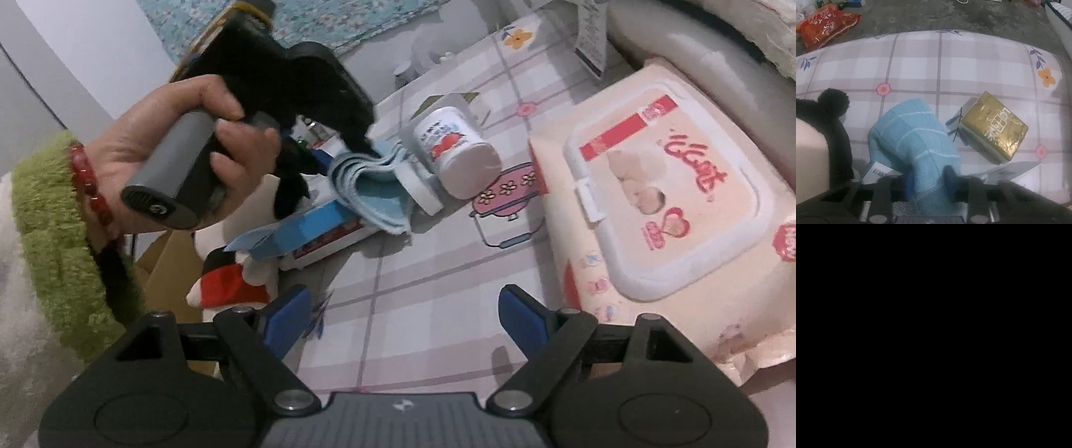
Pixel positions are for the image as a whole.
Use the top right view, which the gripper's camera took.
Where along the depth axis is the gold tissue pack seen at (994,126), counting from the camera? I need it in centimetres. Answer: 19.0 centimetres.
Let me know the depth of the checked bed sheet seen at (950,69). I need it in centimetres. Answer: 24.4 centimetres.
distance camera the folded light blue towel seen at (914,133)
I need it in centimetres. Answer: 14.1 centimetres.
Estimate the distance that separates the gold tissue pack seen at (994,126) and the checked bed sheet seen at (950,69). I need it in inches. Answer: 4.1 inches.
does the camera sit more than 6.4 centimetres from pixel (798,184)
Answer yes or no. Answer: Yes.
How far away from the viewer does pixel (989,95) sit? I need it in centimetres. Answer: 20.2 centimetres.
